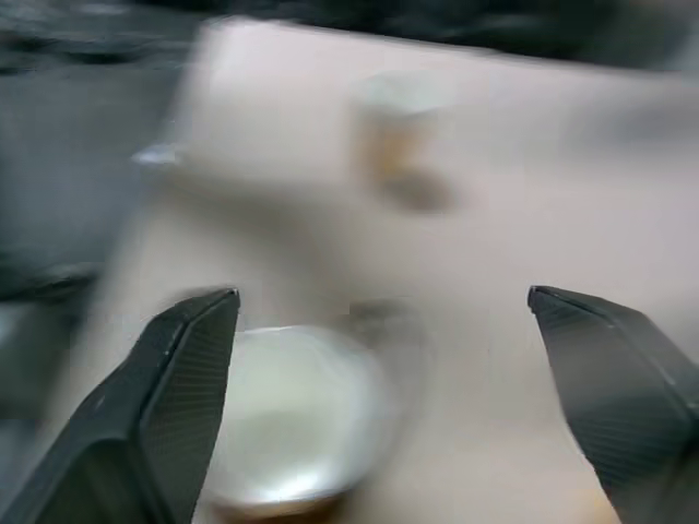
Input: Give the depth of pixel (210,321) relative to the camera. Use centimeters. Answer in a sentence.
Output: Along the camera's viewing axis, pixel (210,321) is 8.3 cm out.
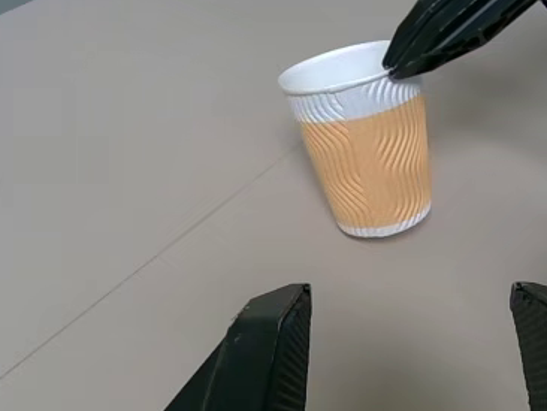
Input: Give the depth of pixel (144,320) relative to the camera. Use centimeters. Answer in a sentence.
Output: Along the camera's viewing axis, pixel (144,320) is 32.0 cm out.
